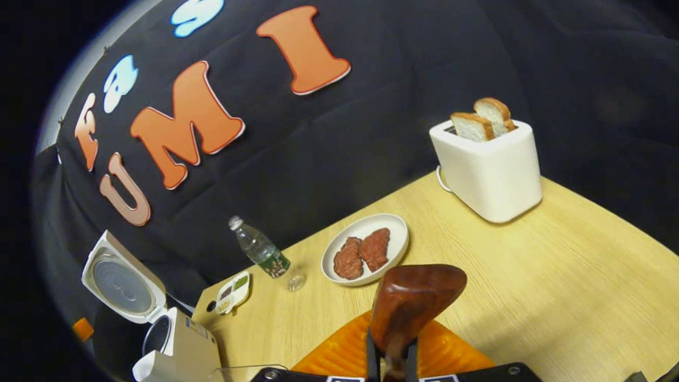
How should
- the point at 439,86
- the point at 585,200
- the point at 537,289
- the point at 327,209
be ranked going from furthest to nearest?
the point at 327,209
the point at 439,86
the point at 585,200
the point at 537,289

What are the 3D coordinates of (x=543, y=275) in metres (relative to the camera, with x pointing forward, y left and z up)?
(0.210, -0.255, -0.123)

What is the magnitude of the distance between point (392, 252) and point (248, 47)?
0.653 metres

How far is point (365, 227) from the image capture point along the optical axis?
0.556m

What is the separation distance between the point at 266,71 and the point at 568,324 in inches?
30.56

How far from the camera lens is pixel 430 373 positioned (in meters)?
0.066

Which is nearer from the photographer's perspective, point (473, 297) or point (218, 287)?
point (473, 297)

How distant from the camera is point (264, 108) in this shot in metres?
0.569

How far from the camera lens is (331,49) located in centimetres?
50.6

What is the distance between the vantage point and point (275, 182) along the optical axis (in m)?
0.658

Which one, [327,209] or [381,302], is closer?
[381,302]

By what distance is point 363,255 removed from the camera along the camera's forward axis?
1.517 ft

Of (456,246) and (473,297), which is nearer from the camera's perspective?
(473,297)

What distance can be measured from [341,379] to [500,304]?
10.46 inches

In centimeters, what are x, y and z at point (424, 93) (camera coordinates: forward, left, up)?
(55.8, -20.7, 29.1)

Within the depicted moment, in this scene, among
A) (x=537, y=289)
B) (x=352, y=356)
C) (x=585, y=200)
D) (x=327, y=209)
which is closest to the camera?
(x=352, y=356)

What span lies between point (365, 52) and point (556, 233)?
23.41 inches

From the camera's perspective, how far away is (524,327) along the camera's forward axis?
171 mm

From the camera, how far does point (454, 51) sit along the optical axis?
19.54 inches

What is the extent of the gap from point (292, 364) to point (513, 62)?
0.982 m

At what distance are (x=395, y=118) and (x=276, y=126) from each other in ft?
0.998

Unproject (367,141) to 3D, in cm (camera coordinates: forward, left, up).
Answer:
(61.5, -6.9, 14.4)

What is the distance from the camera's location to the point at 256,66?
51.9cm
